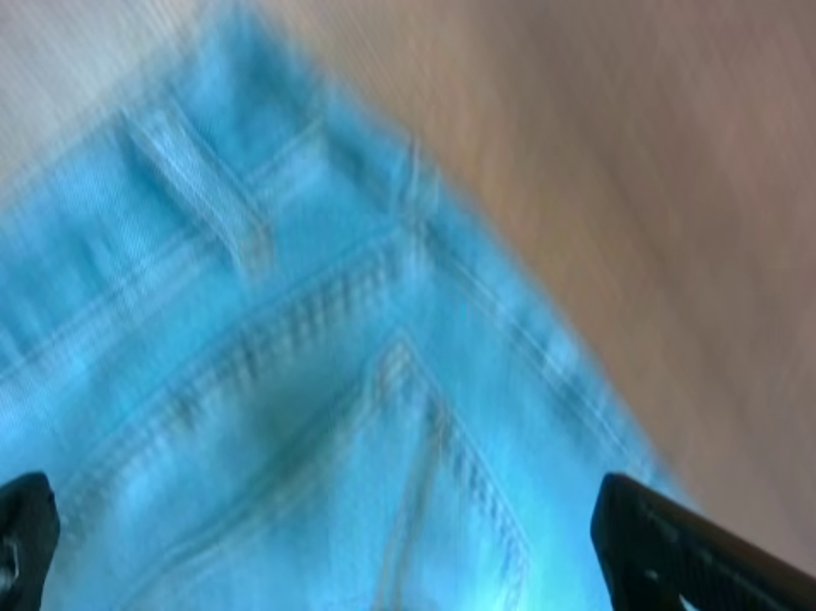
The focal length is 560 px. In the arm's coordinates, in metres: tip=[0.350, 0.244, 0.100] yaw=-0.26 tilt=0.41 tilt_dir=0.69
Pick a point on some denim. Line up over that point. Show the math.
Denim: pixel (238, 334)
Where the gripper would land: (251, 358)
Offset right in the picture ≈ -0.005 m
Offset up in the picture ≈ 0.009 m
Picture right, in the arm's axes = (cos(yaw), sin(yaw)) = (cos(-0.26), sin(-0.26)) = (0.966, -0.257)
Picture up, in the arm's axes = (-sin(yaw), cos(yaw)) = (0.257, 0.966)
Move = offset right × picture right + offset up × picture up = -0.005 × (0.966, -0.257) + 0.009 × (0.257, 0.966) = (-0.003, 0.010) m
New position = tip + move = (0.350, 0.244) + (-0.003, 0.010) = (0.347, 0.254) m
Distance to move = √((-0.003)² + 0.010²) = 0.010 m
Lined up already (within 0.02 m)? 0.010 < 0.02, so yes
